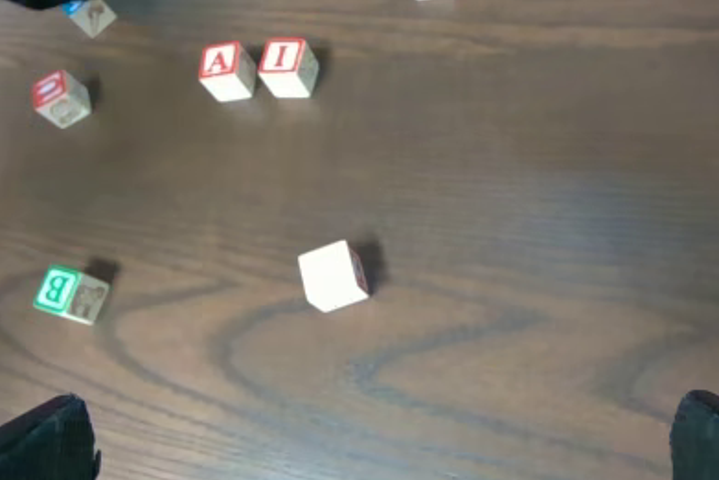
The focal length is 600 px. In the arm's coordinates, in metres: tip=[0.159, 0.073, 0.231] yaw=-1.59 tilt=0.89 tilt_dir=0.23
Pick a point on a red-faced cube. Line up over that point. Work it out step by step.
Red-faced cube: pixel (291, 67)
Spot straight below the gripper: (508, 475)
Offset right in the image: about -0.124 m
Offset up in the image: about 0.260 m
Image right, in the arm's axes = (cos(yaw), sin(yaw)) = (cos(-1.59), sin(-1.59)) = (-0.019, -1.000)
Image up, in the arm's axes = (-sin(yaw), cos(yaw)) = (1.000, -0.019)
Move = offset right * image right + offset up * image up = -0.124 * (-0.019, -1.000) + 0.260 * (1.000, -0.019) = (0.262, 0.119) m
Goal = tip + move = (0.159, 0.073) + (0.262, 0.119) = (0.421, 0.192) m
Distance to move = sqrt(0.262^2 + 0.119^2) = 0.288 m
Already lined up (within 0.02 m)? 0.288 >= 0.02, so no
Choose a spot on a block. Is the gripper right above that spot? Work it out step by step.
Block: pixel (335, 289)
Spot straight below the gripper: (508, 475)
Offset right in the image: about -0.088 m
Offset up in the image: about 0.099 m
Image right, in the arm's axes = (cos(yaw), sin(yaw)) = (cos(-1.59), sin(-1.59)) = (-0.019, -1.000)
Image up, in the arm's axes = (-sin(yaw), cos(yaw)) = (1.000, -0.019)
Move = offset right * image right + offset up * image up = -0.088 * (-0.019, -1.000) + 0.099 * (1.000, -0.019) = (0.101, 0.086) m
Goal = tip + move = (0.159, 0.073) + (0.101, 0.086) = (0.260, 0.159) m
Distance to move = sqrt(0.101^2 + 0.086^2) = 0.133 m
Lined up (within 0.02 m)? 0.133 >= 0.02, so no
